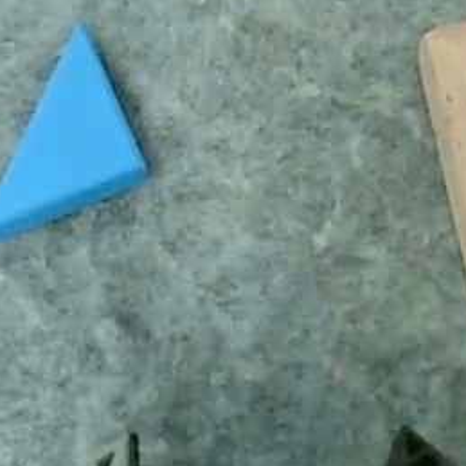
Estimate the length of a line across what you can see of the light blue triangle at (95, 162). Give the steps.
Actual size ~ 2.4 cm
Opposite edges: (25, 129), (139, 183)
Size in pixels = sqrt((139 - 25)**2 + (183 - 129)**2) = 126 px
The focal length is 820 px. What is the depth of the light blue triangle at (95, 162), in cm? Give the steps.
Depth = focal length * actual size / size in pixels = 820 * 2.4 / 126 = 15.6 cm
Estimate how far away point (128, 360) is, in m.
0.149
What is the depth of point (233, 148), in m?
0.155
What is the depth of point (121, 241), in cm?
15.3
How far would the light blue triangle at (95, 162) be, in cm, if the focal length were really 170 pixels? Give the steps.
Depth = focal length * actual size / size in pixels = 170 * 2.4 / 126 = 3.2 cm
